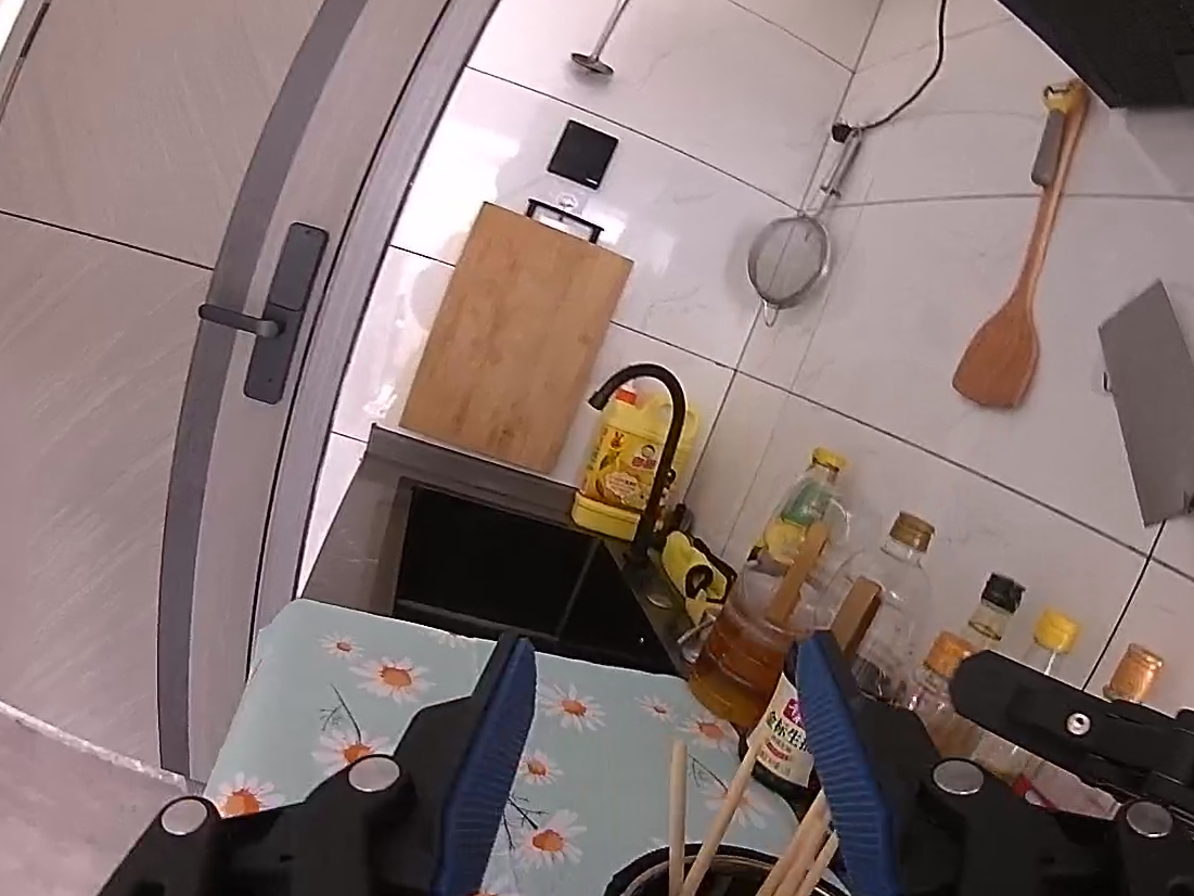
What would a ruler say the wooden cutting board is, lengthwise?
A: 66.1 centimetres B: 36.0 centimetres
B
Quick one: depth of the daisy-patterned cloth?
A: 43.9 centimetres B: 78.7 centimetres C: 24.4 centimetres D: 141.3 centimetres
A
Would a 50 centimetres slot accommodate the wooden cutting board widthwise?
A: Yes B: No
A
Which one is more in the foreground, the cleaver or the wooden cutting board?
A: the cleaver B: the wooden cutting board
A
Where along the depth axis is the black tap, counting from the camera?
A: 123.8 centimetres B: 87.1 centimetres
B
